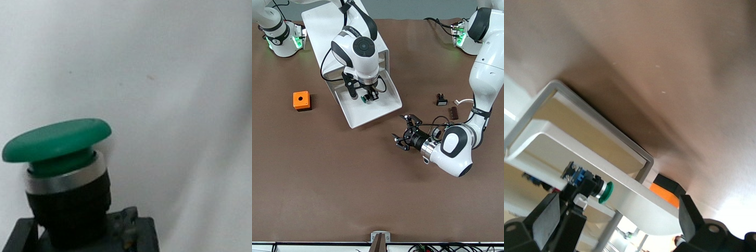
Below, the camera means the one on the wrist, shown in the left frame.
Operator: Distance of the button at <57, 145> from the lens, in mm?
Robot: 139 millimetres.
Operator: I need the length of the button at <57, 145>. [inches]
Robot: That's around 1.4 inches.
